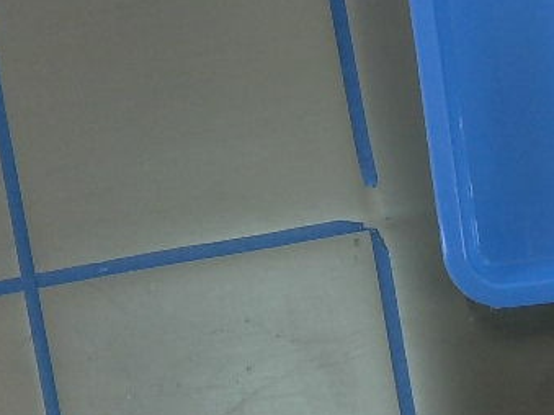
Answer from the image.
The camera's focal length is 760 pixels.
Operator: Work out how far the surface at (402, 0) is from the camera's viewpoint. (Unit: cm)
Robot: ~49.2 centimeters
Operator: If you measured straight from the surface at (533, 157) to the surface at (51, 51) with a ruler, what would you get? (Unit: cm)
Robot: ~33.3 centimeters
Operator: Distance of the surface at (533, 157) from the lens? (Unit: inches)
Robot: ~18.9 inches
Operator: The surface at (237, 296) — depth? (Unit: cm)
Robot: ~52.0 centimeters
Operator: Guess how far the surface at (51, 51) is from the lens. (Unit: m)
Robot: ~0.539 meters
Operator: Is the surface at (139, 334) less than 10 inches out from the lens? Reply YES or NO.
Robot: NO
